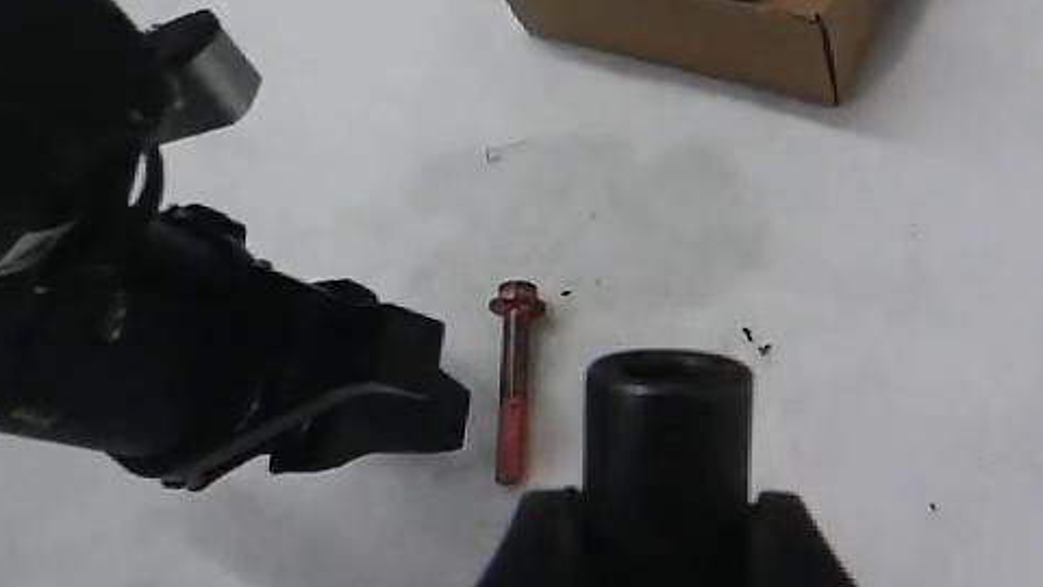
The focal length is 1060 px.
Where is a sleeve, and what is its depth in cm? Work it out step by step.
Position in the image: (668, 429)
Endpoints: (586, 527), (747, 533)
Size in the image = √((747 - 586)² + (533 - 527)²) = 161 px
Actual size ≈ 1.6 cm
Depth = focal length × actual size / size in the image = 1060 × 1.6 / 161 = 10.5 cm
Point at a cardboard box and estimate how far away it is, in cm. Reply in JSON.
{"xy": [670, 18], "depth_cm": 41.2}
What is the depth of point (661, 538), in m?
0.10
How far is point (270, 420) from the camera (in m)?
0.28
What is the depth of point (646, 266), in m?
0.40
